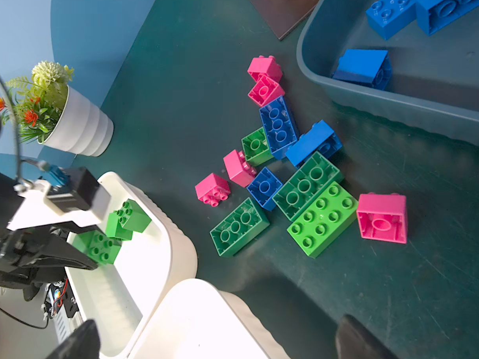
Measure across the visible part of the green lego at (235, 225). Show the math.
True size ≈ 3.8 cm
Edge pixels: (227, 216), (248, 241)
Apparent size = √((248 - 227)² + (241 - 216)²) = 33 px
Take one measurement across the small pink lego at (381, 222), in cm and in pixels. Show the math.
True size ≈ 3.8 cm
Edge pixels: (381, 240), (382, 194)
Apparent size = √((382 - 381)² + (240 - 194)²) = 46 px
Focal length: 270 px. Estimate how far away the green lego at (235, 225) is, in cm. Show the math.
Distance = focal length × true size / apparent size = 270 × 3.8 / 33 = 31.1 cm
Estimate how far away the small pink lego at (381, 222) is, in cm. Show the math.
Distance = focal length × true size / apparent size = 270 × 3.8 / 46 = 22.3 cm
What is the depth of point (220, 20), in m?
0.473
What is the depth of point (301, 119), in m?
0.310
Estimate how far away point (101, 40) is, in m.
0.668
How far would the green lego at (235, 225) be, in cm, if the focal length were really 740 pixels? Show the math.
Distance = focal length × true size / apparent size = 740 × 3.8 / 33 = 85.2 cm
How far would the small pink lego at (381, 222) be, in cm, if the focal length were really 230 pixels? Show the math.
Distance = focal length × true size / apparent size = 230 × 3.8 / 46 = 19.0 cm
